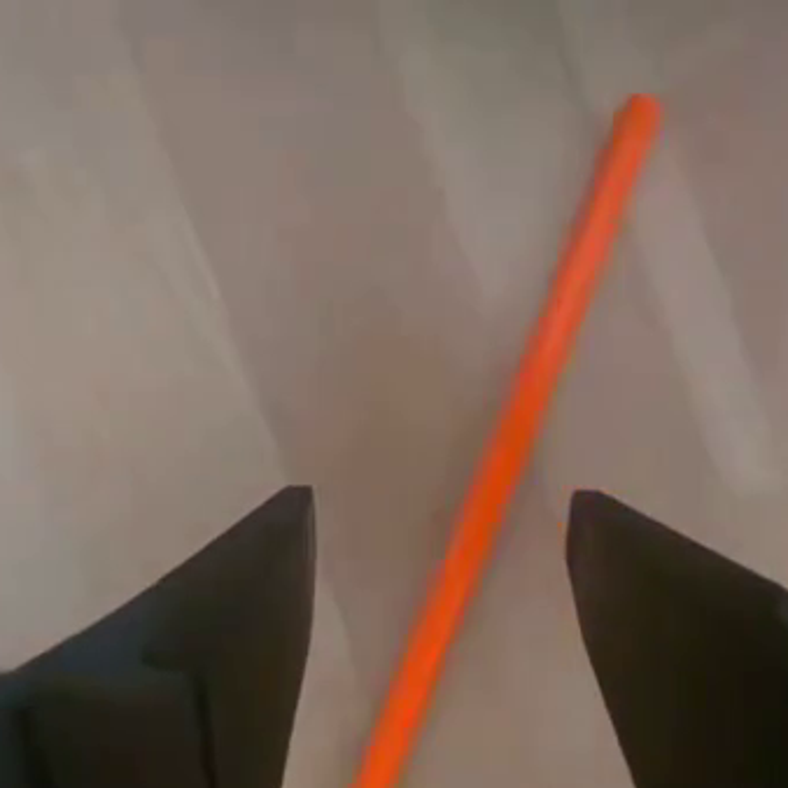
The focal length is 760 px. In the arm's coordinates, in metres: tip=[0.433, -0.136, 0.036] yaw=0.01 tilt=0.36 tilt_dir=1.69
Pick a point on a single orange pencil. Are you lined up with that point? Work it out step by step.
Single orange pencil: at (507, 455)
Spot straight below the gripper: (433, 513)
Error right in the picture ≈ 0.014 m
Error up in the picture ≈ 0.012 m
Picture right, in the arm's axes = (cos(yaw), sin(yaw)) = (cos(0.01), sin(0.01)) = (1.000, 0.010)
Picture up, in the arm's axes = (-sin(yaw), cos(yaw)) = (-0.010, 1.000)
Move = error right * picture right + error up * picture up = 0.014 * (1.000, 0.010) + 0.012 * (-0.010, 1.000) = (0.014, 0.012) m
New position = tip + move = (0.433, -0.136) + (0.014, 0.012) = (0.447, -0.124) m
Length of the move = sqrt(0.014^2 + 0.012^2) = 0.018 m
Lined up (within 0.02 m)? 0.018 < 0.02, so yes
